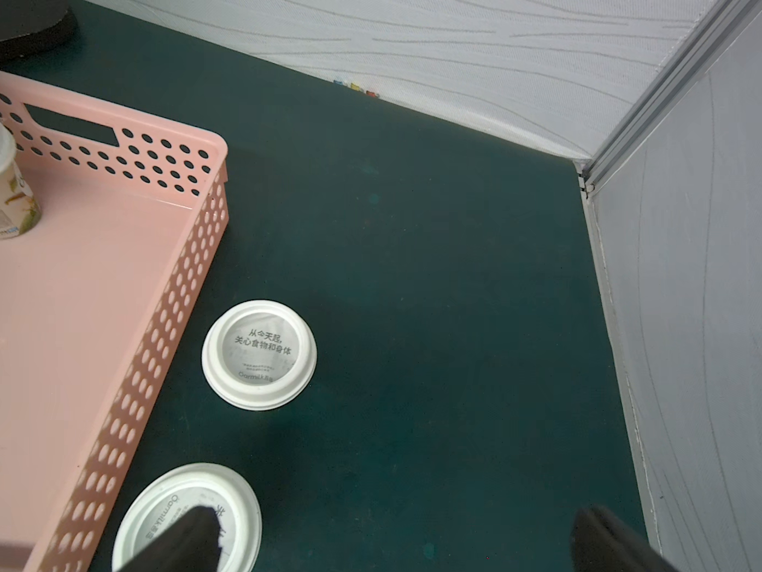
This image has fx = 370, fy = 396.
If the photo were flipped horizontally, which side would the lid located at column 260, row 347 be on, right or left? Right
From the camera's perspective, should a hand pushing the lid sideways away from the gripper start on its left or right side? Right
